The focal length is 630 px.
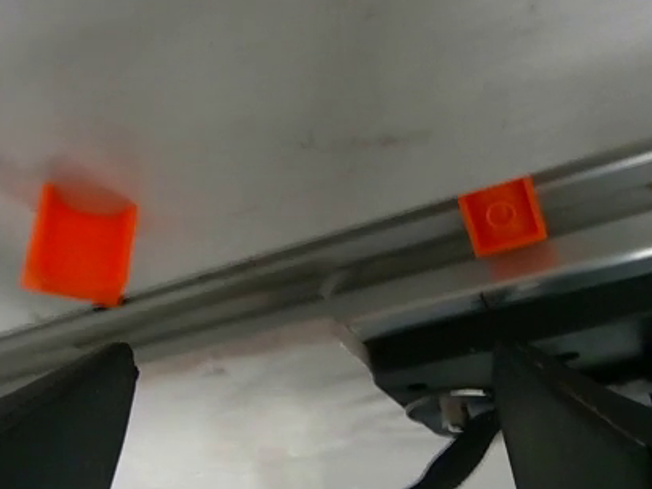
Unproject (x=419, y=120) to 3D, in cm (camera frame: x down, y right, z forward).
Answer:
(-1.9, 1.4, 9.5)

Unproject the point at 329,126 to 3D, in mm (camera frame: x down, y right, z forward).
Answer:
(-18, 1, 96)

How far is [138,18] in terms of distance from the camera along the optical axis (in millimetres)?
79

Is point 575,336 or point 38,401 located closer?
point 38,401

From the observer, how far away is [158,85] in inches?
3.47

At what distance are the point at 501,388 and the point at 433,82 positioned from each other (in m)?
0.08

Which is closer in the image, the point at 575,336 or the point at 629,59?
the point at 629,59

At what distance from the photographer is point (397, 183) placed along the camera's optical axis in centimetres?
10.8

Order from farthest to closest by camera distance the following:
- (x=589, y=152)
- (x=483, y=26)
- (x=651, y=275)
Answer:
(x=651, y=275) > (x=589, y=152) > (x=483, y=26)

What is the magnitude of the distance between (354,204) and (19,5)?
0.196 feet

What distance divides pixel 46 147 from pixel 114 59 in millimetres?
23

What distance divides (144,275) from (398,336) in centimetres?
7.2

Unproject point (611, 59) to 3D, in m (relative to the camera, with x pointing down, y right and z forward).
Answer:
(-0.026, 0.039, 0.086)

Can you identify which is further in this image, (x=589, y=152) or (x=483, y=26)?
(x=589, y=152)

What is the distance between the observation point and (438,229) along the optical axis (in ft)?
0.49

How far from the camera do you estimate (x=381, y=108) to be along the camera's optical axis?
3.66 inches

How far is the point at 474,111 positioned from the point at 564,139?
0.02m

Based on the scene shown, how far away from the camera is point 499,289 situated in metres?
0.15

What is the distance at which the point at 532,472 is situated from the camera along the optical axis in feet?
0.38

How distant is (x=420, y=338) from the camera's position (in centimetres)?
16.2

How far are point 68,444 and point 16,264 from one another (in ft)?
0.13

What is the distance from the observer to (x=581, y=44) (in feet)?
0.28

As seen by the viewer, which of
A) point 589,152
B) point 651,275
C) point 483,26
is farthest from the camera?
point 651,275
